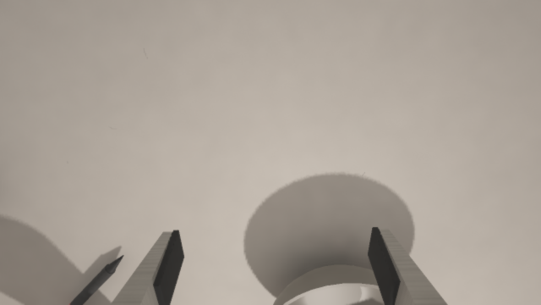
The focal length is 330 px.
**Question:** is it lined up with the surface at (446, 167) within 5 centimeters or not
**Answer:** No.

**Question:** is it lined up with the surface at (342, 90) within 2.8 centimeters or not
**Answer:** No.

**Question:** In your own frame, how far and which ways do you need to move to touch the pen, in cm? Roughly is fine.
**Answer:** 15 left, 14 down, 9 forward

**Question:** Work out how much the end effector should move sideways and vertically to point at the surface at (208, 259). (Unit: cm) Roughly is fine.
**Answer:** 5 left, 12 down

